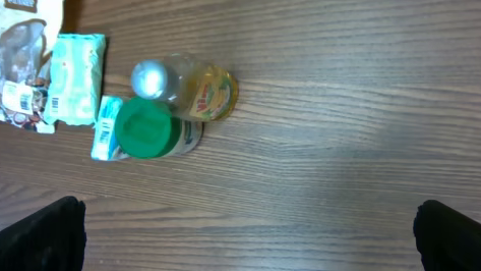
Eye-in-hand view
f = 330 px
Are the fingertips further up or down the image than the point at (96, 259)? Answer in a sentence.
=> The fingertips are further up in the image.
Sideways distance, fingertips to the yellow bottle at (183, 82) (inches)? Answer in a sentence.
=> The left/right displacement of the yellow bottle at (183, 82) relative to the tool tip is 2.5 in to the left.
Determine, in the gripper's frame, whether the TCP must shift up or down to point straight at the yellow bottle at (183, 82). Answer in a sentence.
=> In the end effector's frame, the vertical direction toward the yellow bottle at (183, 82) is down.
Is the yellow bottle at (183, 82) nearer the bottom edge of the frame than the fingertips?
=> No.
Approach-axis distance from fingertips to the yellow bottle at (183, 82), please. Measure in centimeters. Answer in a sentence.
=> Along the tool axis, the yellow bottle at (183, 82) sits beyond the tool tip by 18.5 cm.
